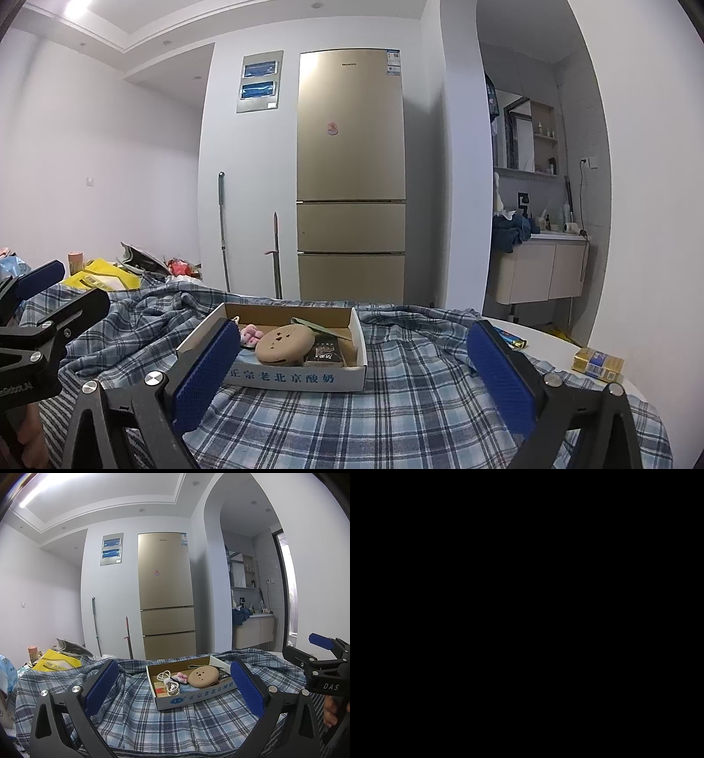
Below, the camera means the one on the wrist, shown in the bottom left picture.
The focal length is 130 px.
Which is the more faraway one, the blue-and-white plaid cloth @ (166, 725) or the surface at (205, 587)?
The surface at (205, 587) is the more distant one.
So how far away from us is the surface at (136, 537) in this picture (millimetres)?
1623 millimetres, roughly.
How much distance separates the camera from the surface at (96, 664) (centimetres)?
40.6 centimetres.
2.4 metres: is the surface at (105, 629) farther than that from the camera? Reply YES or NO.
NO
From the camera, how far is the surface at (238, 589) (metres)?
It's 1.894 metres away.
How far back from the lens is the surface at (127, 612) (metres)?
That's 1.696 metres.
